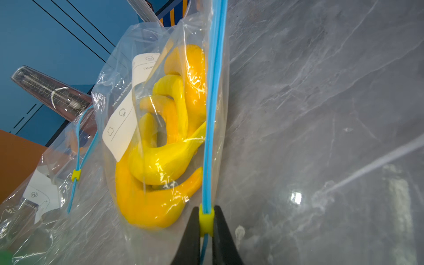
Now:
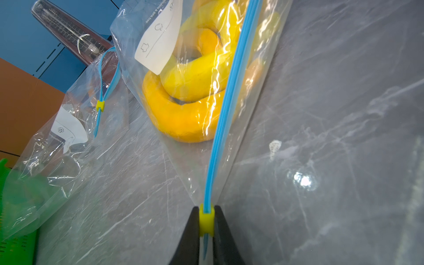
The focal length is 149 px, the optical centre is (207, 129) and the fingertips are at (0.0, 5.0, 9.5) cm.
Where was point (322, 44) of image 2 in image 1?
[274, 123]
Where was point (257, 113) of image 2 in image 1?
[223, 191]
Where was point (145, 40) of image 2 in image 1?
[111, 124]
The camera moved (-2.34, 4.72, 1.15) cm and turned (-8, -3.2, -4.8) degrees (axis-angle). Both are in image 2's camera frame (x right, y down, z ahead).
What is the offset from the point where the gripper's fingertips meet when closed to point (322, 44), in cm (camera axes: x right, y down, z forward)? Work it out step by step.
Same point in image 1: (274, 123)
Lens distortion: small
Corrected for the turn = (274, 123) rotated by (8, 3.2, 4.8) degrees = (286, 108)
Shift in y = 108 − 44 = 64 px
Pixels from centre = 108 − 129 = -21 px
Depth = (focal length × move down − pixels from centre × move ahead) / shift = (149 × 4.72 − (-21) × 1.15) / 64 = (703.28 − (-24.15)) / 64 = 727.43 / 64 = 11.4 cm
Right of the camera ≈ 8.8 cm
Down from the camera ≈ -6.2 cm
From the fingertips = (right, down, depth) − fingertips = (8.8, -6.2, 11.4) − (0.0, 5.0, 9.5) = (8.8, -11.2, 1.9) cm
Would closing now pinch that exact spot? no
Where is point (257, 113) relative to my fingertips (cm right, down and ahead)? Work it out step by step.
Same point in image 1: (223, 191)
Lens distortion: small, but non-square pixels can throw off triangulation
Depth ≈ 12.7 cm
Right of the camera = (x − centre x) × depth / focal length = (257 − 207) × 12.7 / 149 = 4.3 cm
Down from the camera = (y − centre y) × depth / focal length = (113 − 129) × 12.7 / 149 = -1.4 cm
From the fingertips = (right, down, depth) − fingertips = (4.3, -1.4, 12.7) − (0.0, 5.0, 9.5) = (4.3, -6.4, 3.2) cm
Would closing now pinch that exact spot? no
